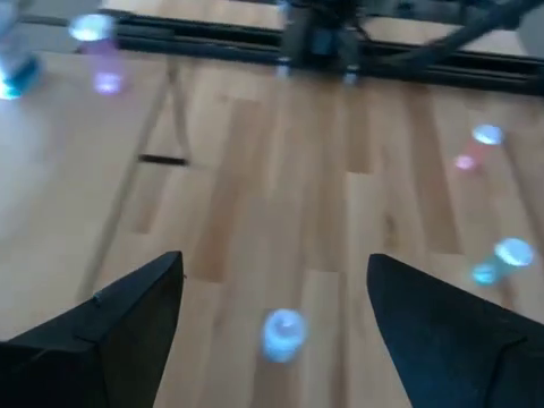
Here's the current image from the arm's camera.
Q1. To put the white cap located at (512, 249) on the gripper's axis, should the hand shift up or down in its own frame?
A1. Shift down.

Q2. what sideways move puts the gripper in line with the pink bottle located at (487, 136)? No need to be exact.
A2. From here, 273 millimeters to the right.

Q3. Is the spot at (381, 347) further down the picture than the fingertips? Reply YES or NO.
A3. YES.

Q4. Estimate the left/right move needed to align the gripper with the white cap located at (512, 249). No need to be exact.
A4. It comes to 243 millimeters to the right.

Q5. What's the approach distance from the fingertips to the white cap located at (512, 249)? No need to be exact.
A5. Close to 220 millimeters.

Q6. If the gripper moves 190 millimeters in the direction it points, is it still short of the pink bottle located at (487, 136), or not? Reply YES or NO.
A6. YES.

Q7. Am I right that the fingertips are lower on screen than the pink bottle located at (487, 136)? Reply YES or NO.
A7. YES.

